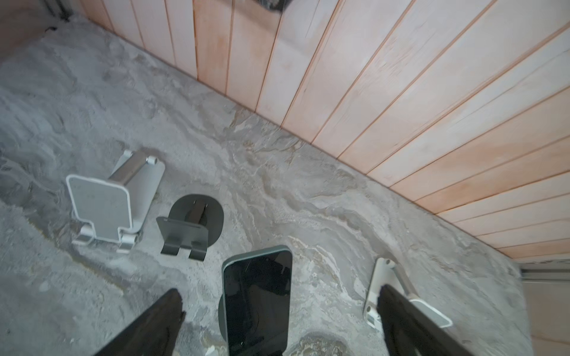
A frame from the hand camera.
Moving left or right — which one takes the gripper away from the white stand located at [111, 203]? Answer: right
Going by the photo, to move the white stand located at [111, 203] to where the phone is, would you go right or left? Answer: right
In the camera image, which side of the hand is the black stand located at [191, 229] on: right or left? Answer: left
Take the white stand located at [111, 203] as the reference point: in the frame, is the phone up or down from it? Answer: down
